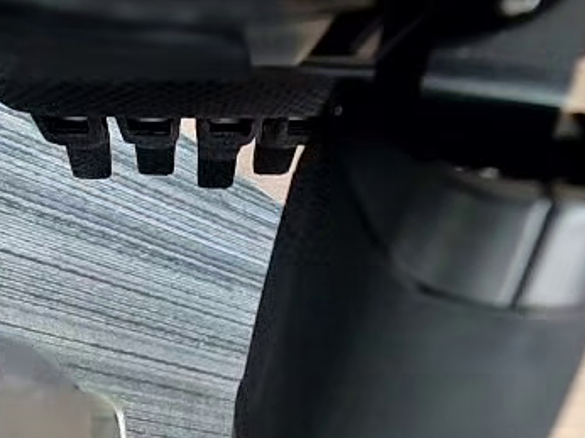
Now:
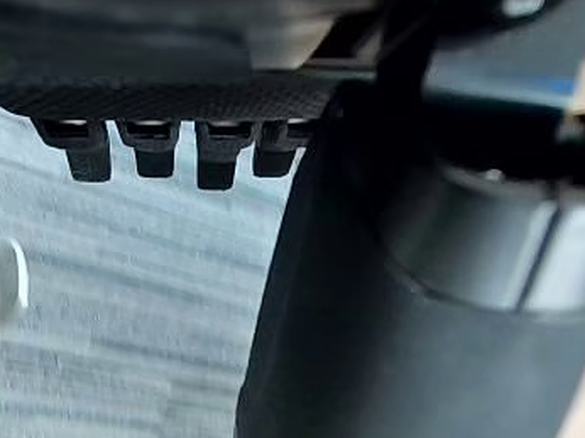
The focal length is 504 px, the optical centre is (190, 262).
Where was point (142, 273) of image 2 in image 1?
[141, 369]
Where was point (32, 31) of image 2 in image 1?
on the gripper
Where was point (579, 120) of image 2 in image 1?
on the gripper
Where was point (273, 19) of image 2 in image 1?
on the gripper
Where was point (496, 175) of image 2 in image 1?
on the gripper
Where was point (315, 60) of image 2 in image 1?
on the gripper
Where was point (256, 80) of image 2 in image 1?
on the gripper
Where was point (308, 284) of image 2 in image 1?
on the gripper
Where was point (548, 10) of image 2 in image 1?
on the gripper
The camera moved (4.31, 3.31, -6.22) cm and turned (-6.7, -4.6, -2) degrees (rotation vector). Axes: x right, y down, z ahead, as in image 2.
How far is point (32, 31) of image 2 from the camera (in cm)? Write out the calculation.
In image 1: it moves with the camera, so can't triangulate
Depth ≈ 5.3 cm
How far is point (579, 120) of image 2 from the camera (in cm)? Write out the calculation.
In image 1: it moves with the camera, so can't triangulate
Depth ≈ 4.7 cm
